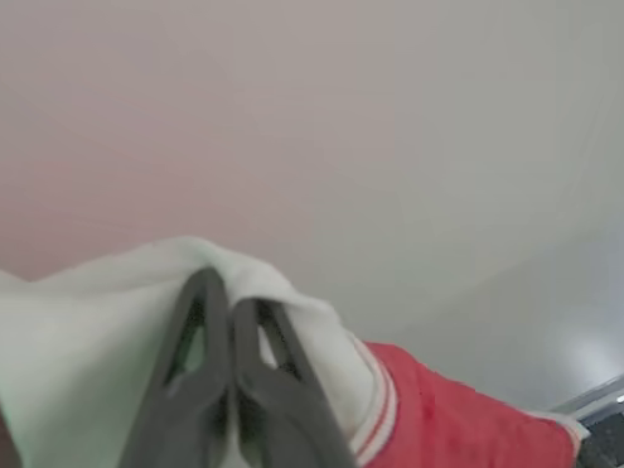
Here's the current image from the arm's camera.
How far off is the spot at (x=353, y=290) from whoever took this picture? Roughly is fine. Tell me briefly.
Estimated at 534 mm.
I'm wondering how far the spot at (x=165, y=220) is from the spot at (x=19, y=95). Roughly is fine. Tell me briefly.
129 mm
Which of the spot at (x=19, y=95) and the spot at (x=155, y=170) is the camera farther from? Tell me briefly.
Probably the spot at (x=155, y=170).
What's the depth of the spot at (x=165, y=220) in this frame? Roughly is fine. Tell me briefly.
Close to 406 mm.
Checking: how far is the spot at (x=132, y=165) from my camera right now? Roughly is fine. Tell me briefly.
368 mm.
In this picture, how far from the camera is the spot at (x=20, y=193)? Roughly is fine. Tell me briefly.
About 351 mm from the camera.
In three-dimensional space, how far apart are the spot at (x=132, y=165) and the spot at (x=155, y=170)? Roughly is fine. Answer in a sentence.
It comes to 15 mm.
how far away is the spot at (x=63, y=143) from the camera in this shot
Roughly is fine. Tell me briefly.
Looks like 339 mm.
